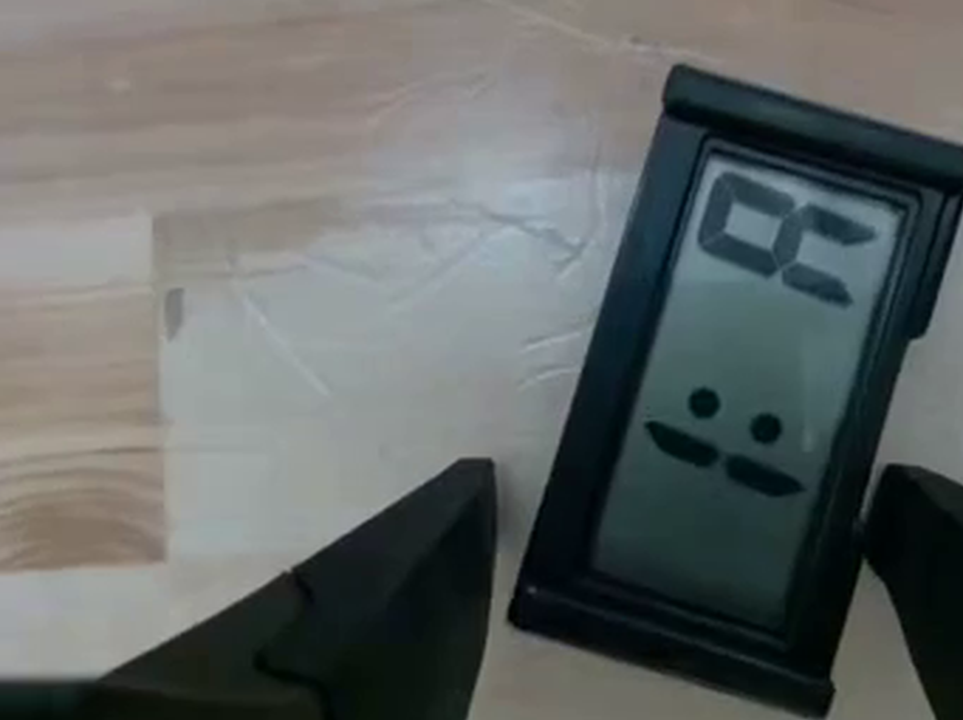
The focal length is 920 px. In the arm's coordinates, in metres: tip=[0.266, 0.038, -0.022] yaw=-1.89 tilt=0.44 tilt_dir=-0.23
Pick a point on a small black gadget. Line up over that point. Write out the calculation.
Small black gadget: pixel (761, 382)
Where the gripper would land: (694, 497)
Error right in the image ≈ 0.006 m
Error up in the image ≈ 0.013 m
Image right, in the arm's axes = (cos(yaw), sin(yaw)) = (cos(-1.89), sin(-1.89)) = (-0.314, -0.949)
Image up, in the arm's axes = (-sin(yaw), cos(yaw)) = (0.949, -0.314)
Move = error right × image right + error up × image up = 0.006 × (-0.314, -0.949) + 0.013 × (0.949, -0.314) = (0.010, -0.010) m
Goal = tip + move = (0.266, 0.038) + (0.010, -0.010) = (0.276, 0.028) m
Length of the move = √(0.010² + (-0.010)²) = 0.014 m
Lined up already (within 0.02 m)? 0.014 < 0.02, so yes
